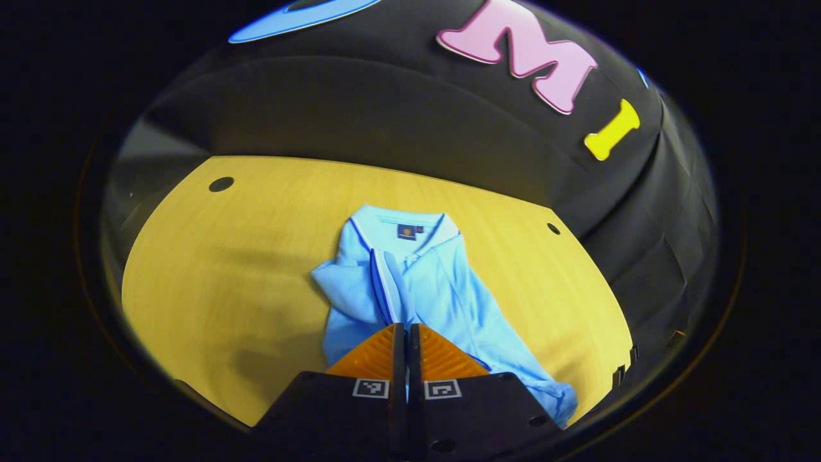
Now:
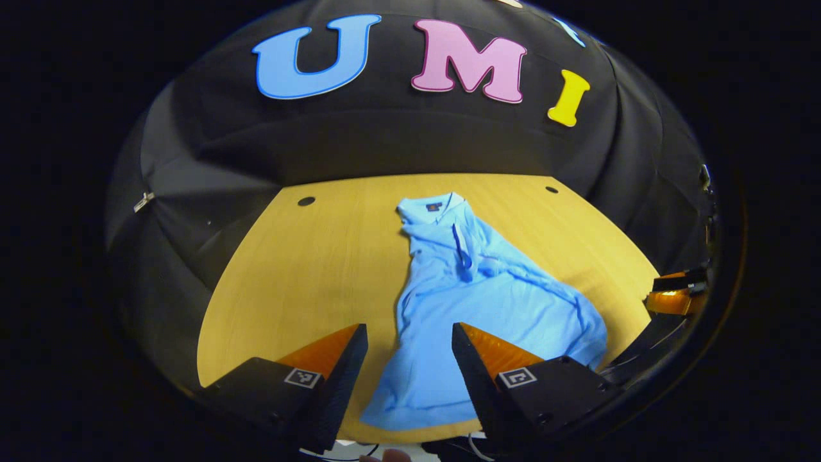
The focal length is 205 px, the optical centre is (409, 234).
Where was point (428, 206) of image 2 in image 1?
[400, 229]
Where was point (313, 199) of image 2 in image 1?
[232, 181]
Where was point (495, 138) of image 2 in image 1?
[516, 147]
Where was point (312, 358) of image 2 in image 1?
on the gripper
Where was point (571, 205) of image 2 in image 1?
[571, 252]
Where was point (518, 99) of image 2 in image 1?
[568, 110]
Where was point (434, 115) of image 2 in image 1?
[451, 90]
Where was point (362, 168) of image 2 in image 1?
[315, 144]
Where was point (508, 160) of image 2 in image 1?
[517, 179]
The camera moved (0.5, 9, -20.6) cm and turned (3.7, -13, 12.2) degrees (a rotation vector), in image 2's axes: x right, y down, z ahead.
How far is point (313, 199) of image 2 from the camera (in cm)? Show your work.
Match in image 1: (232, 181)
Lens distortion: too large to triangulate
Estimated depth ≈ 55.9 cm
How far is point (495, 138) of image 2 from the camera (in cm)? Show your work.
Match in image 1: (516, 147)
Lens distortion: too large to triangulate
Estimated depth ≈ 56.0 cm
